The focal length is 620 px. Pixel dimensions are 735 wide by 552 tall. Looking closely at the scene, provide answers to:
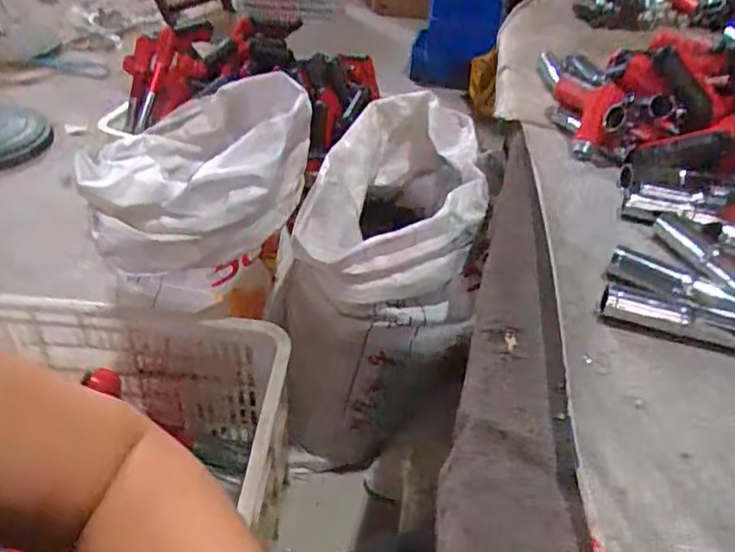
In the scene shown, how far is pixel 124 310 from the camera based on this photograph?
885mm

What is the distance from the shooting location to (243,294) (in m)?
0.953

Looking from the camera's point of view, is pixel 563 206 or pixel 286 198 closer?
pixel 563 206

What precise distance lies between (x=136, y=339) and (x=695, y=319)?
72.2 centimetres

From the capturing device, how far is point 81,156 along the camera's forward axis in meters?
0.859

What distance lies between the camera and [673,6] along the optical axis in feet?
4.013

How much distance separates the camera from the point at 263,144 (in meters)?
0.769

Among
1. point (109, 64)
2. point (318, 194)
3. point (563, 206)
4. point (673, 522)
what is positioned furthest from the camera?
point (109, 64)

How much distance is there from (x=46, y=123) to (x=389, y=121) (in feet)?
4.369

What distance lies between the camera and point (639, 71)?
0.784 meters

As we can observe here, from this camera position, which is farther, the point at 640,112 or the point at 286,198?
the point at 286,198

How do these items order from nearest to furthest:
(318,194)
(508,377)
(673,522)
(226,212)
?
(673,522), (508,377), (226,212), (318,194)

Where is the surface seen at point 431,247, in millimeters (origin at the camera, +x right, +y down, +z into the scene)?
(83, -36, 802)

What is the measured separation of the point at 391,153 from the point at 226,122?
285mm

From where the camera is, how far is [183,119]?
1.050m

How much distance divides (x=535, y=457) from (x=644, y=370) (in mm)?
135

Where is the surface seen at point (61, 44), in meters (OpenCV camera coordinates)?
(-1.204, -0.911, 2.456)

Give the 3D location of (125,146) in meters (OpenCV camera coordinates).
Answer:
(-0.365, -0.195, 0.938)

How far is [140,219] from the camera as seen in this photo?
77.0 centimetres

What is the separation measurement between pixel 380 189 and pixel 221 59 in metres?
0.547

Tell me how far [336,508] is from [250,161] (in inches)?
23.44

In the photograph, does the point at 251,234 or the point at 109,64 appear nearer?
the point at 251,234

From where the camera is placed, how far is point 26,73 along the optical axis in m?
2.143
